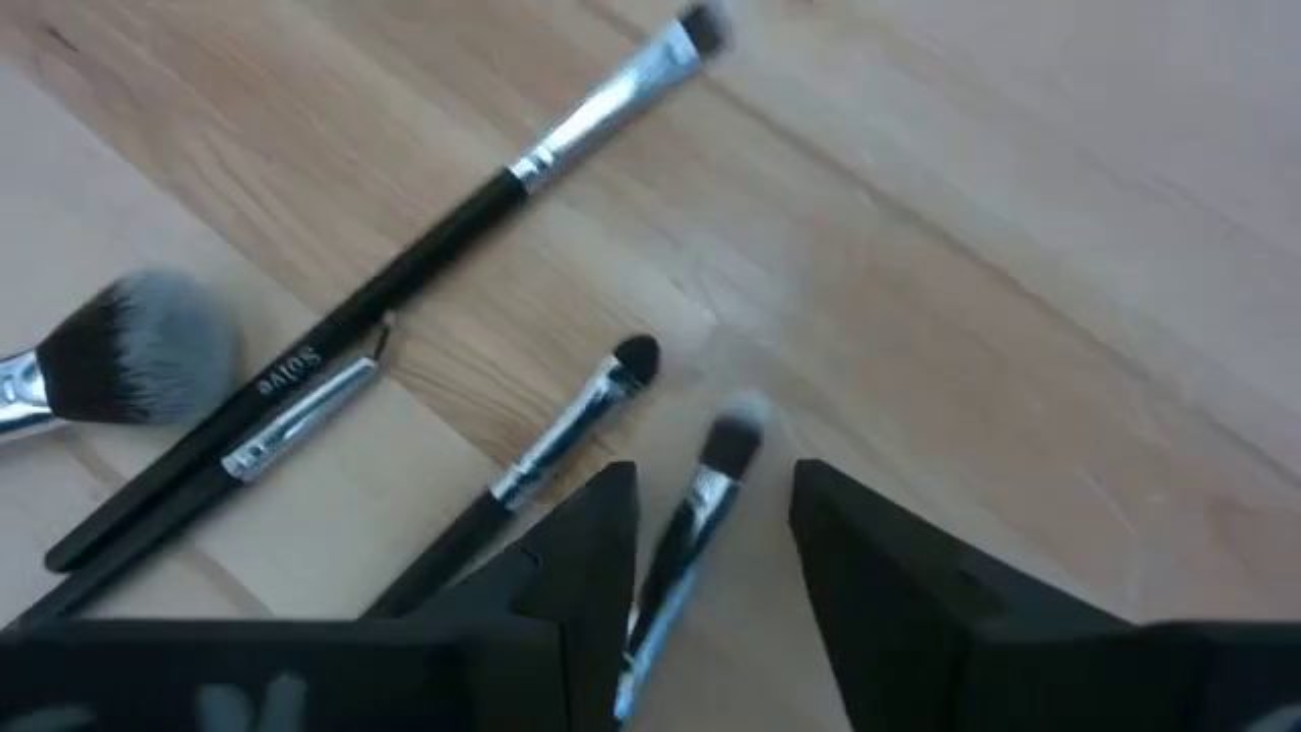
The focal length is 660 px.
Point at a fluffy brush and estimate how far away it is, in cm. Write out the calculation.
Position in the image: (145, 348)
Edge pixels: (114, 281), (122, 423)
Size in pixels = √((122 − 114)² + (423 − 281)²) = 142 px
Actual size ≈ 2.3 cm
Depth = focal length × actual size / size in pixels = 660 × 2.3 / 142 = 10.7 cm
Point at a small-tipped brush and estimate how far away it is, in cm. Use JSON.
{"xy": [690, 507], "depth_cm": 9.9}
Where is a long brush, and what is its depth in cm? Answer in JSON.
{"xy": [507, 184], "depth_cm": 10.6}
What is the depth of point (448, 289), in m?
0.106
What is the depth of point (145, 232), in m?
0.110
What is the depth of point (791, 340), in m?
0.101
